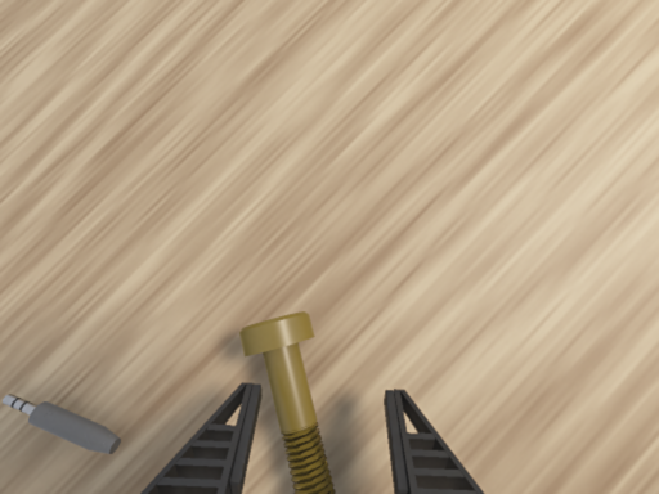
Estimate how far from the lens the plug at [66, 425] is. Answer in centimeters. 12.5 cm
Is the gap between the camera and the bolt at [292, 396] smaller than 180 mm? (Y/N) Y
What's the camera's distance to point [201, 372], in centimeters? 13.2 cm
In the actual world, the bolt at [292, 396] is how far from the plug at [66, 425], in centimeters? 7.9 cm
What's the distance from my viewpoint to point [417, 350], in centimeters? 12.7 cm
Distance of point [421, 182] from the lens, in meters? 0.136 m
